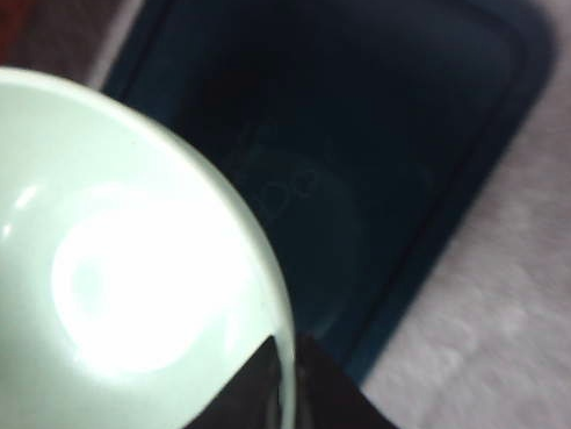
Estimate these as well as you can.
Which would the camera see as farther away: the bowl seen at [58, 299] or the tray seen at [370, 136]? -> The tray
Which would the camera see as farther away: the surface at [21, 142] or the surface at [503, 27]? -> The surface at [503, 27]
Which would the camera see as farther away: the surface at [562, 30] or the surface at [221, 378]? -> The surface at [562, 30]
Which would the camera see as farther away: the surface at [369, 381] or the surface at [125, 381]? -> The surface at [369, 381]
